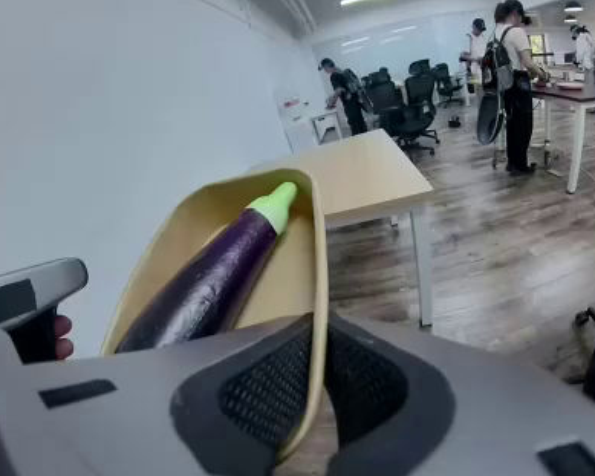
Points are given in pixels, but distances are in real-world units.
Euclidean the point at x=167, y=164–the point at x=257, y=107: 128 centimeters
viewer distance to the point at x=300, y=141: 252 centimeters
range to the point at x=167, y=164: 96 centimeters
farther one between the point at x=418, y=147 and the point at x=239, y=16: The point at x=418, y=147
